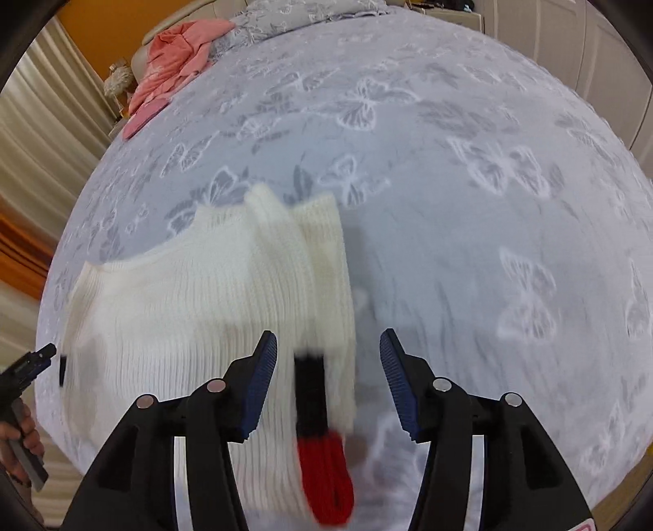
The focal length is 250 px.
(1) the depth at the surface at (416, 132)? A rough figure will do.
Solution: 25 centimeters
(2) Which is the more distant of the surface at (254, 440) and the surface at (209, 371)?
Solution: the surface at (209, 371)
(3) The surface at (410, 230) is it farther from camera than the surface at (414, 132)?
Solution: no
(4) Of the surface at (134, 150) and the surface at (142, 271), which has the smaller depth?
Solution: the surface at (142, 271)
(5) how far the surface at (414, 132) from the surface at (254, 440)
A rough figure will do.
Solution: 34 centimeters
